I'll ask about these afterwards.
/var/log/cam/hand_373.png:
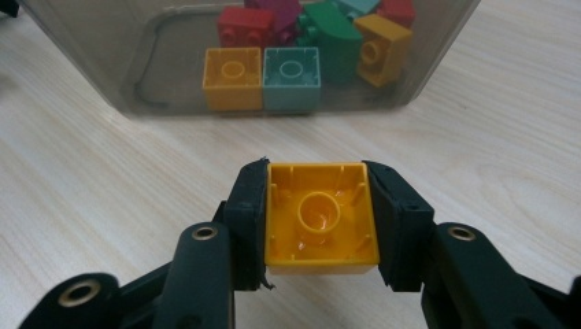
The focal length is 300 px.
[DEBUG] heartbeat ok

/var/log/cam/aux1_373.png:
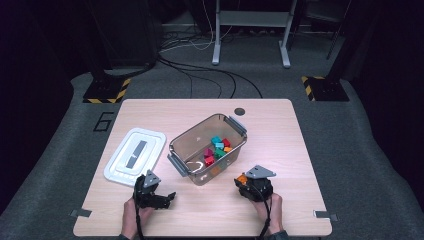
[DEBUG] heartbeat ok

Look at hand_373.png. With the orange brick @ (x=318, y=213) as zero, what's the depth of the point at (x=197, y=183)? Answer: Roughly 62 mm farther from the camera.
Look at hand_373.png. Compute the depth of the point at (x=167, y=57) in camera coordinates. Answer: Roughly 140 mm.
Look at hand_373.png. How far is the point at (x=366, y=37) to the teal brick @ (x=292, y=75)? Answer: I get 41 mm.
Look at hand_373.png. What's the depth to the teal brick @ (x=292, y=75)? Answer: Its depth is about 156 mm.
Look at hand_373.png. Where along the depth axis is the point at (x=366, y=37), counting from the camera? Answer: Around 137 mm.
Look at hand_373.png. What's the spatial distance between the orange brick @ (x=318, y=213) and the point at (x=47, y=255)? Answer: Estimated: 129 mm.
